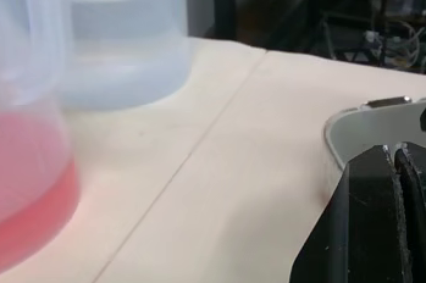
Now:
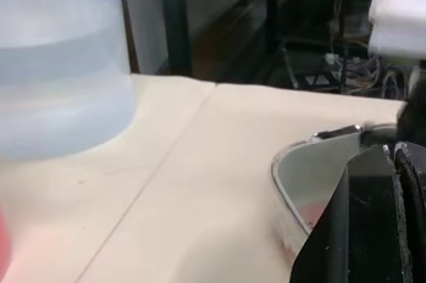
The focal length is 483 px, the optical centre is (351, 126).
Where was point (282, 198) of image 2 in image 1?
[334, 159]
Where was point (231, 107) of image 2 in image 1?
[280, 74]
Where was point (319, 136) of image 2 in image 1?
[369, 104]
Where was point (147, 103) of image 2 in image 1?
[201, 64]
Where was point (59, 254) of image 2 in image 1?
[121, 198]
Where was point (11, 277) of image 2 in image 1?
[79, 215]
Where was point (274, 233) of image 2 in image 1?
[321, 194]
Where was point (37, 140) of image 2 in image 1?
[101, 93]
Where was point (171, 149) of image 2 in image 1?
[223, 110]
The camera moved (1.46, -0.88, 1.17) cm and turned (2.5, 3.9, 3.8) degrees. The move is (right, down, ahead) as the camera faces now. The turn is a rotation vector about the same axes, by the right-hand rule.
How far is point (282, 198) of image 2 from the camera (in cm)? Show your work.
In image 1: (334, 159)
Lens distortion: small
With the camera's turn undone = (334, 159) rotated by (-2.5, -3.9, -3.8) degrees = (304, 183)
Disparity in x = 304 - 282 = 22 px
Pixels from centre = 304 - 351 = -47 px
Depth = (focal length * move right - pixels from centre * move ahead) / disparity = (483 * 1.46 - (-47) * 1.17) / 22 = (705.18 - (-54.99)) / 22 = 760.17 / 22 = 34.6 cm
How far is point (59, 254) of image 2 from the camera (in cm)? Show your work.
In image 1: (121, 198)
Lens distortion: too large to triangulate
Estimated depth ~ 37.8 cm
